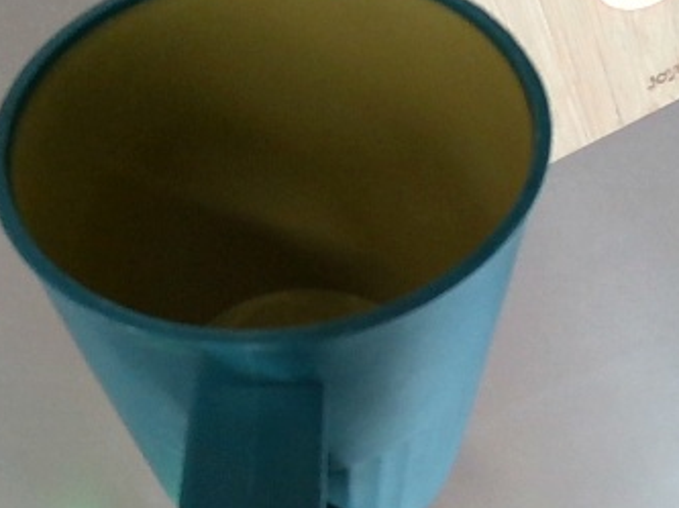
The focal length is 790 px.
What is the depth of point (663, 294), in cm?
66.6
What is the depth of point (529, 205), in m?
0.105
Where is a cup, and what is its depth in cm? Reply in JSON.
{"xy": [292, 219], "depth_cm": 17.4}
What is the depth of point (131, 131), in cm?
14.5
